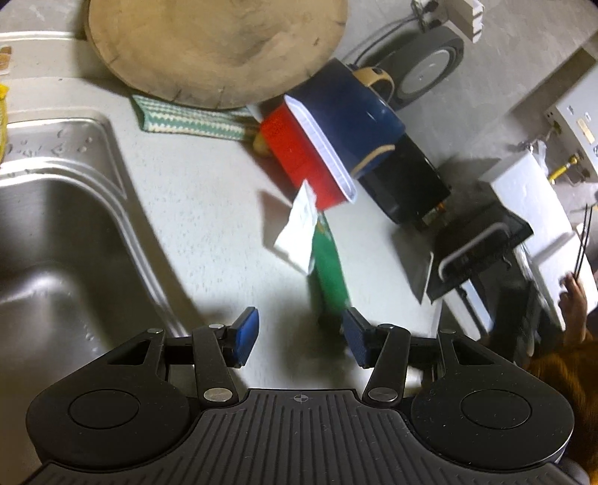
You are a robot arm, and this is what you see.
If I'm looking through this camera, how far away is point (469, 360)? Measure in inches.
2.9 inches

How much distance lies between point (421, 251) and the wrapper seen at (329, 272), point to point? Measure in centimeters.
50.1 centimeters

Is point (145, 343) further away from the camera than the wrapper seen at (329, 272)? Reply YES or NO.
NO

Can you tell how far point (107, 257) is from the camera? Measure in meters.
0.231 meters

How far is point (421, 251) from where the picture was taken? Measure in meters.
0.713 meters

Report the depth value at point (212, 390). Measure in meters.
0.062 meters

